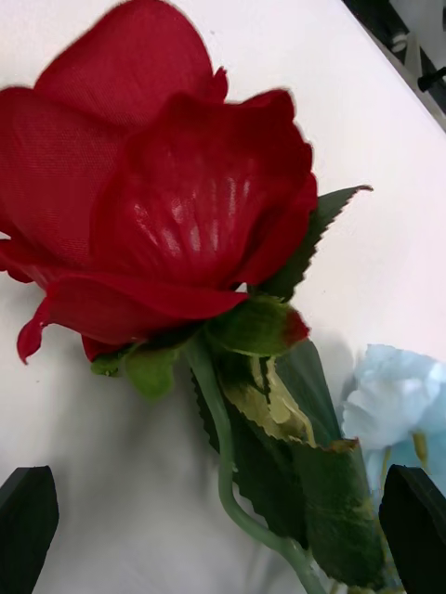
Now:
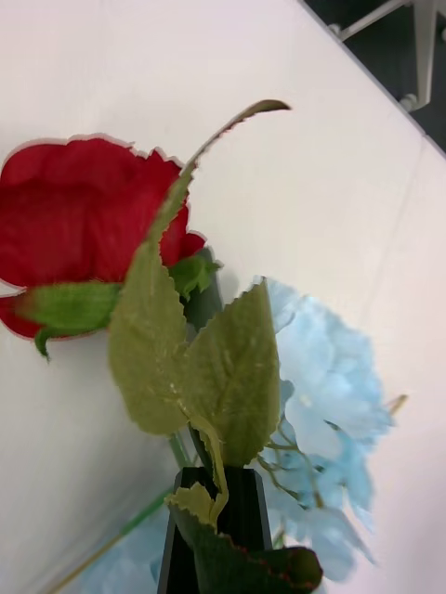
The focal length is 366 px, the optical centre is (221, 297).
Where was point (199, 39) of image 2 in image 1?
[304, 81]
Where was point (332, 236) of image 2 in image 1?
[434, 307]
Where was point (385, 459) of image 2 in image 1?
out of view
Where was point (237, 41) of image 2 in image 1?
[339, 89]
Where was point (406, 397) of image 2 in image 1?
out of view
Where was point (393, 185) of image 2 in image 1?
out of view
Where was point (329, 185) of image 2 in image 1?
[428, 249]
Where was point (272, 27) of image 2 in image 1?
[370, 80]
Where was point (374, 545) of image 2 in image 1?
out of view
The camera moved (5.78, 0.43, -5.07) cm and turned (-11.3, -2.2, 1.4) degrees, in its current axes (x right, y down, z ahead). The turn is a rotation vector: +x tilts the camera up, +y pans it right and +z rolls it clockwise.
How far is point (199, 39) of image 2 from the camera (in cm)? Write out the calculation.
Same point in image 1: (304, 81)
Lens distortion: too large to triangulate
Estimated depth ~ 20.7 cm
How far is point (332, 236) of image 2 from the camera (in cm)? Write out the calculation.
Same point in image 1: (434, 307)
Lens distortion: small
Corrected for the turn = (434, 307) rotated by (11.3, 2.2, -1.4) degrees = (456, 228)
Parallax in x = 456 - 332 = 124 px
Pixels from centre = 456 - 221 = 235 px
Depth = (focal length * move right - pixels from centre * move ahead) / parallax = (366 * 5.78 - 235 * (-5.07)) / 124 = (2115.48 - (-1191.45)) / 124 = 3306.93 / 124 = 26.7 cm
